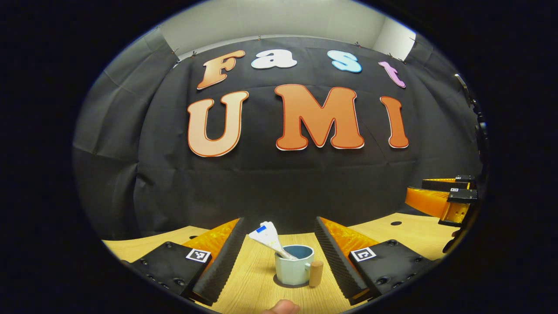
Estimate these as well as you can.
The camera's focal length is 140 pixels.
Looking through the camera, the spot at pixel (294, 149) is about 54 cm away.
Looking through the camera, the spot at pixel (284, 59) is about 58 cm away.
Looking through the camera, the spot at pixel (325, 172) is about 53 cm away.
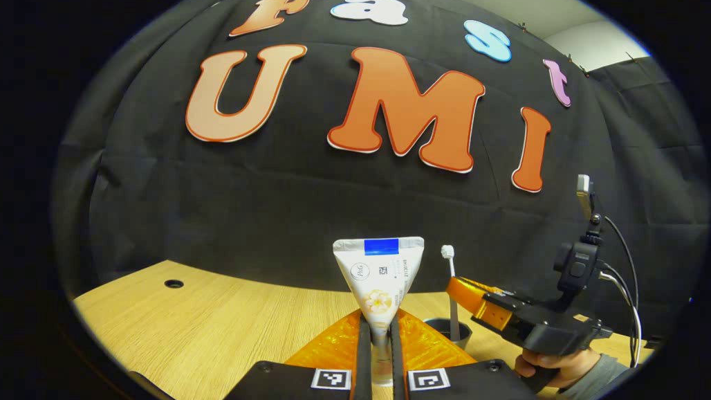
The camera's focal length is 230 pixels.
Looking through the camera, the spot at pixel (532, 267) is about 60 cm away.
Looking through the camera, the spot at pixel (229, 282) is about 47 cm away.
Looking through the camera, the spot at pixel (508, 218) is about 56 cm away.
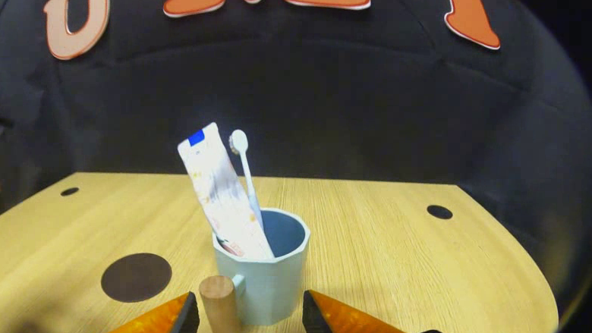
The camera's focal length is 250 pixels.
Looking through the camera, the spot at pixel (231, 20) is about 34 cm away.
Looking through the camera, the spot at pixel (166, 155) is about 48 cm away.
Looking through the camera, the spot at pixel (141, 192) is about 39 cm away.
